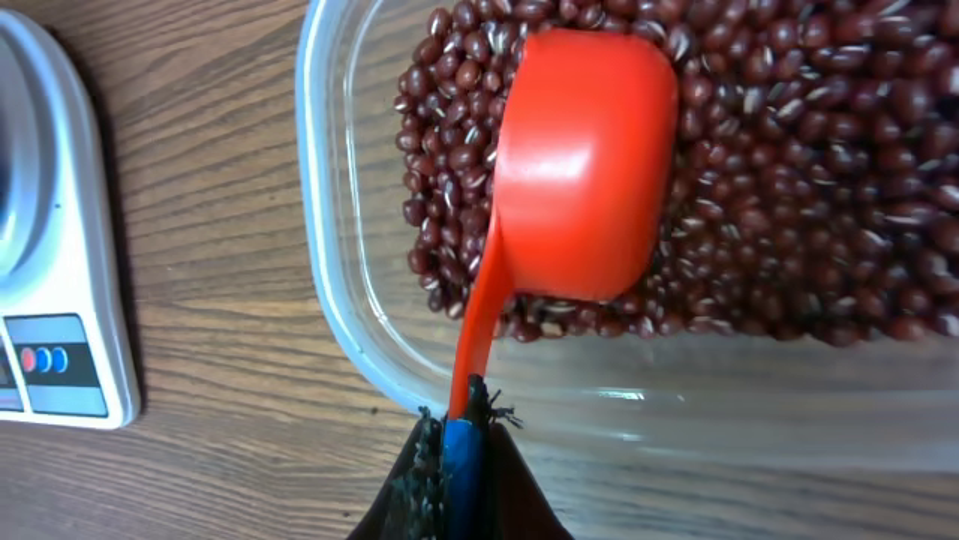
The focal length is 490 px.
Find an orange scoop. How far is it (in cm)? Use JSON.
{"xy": [585, 149], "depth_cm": 9.5}
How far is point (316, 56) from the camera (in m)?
0.107
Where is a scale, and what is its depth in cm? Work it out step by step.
Location: (68, 375)
Edge pixels: (69, 60), (69, 425)
Span in pixels = 425 − 60 = 365 px
Actual span ≈ 18.7 cm
Depth = focal length × actual span ÷ span in pixels = 490 × 18.7 ÷ 365 = 25.1 cm
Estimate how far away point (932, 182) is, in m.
0.095
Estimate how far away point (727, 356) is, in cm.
14.9
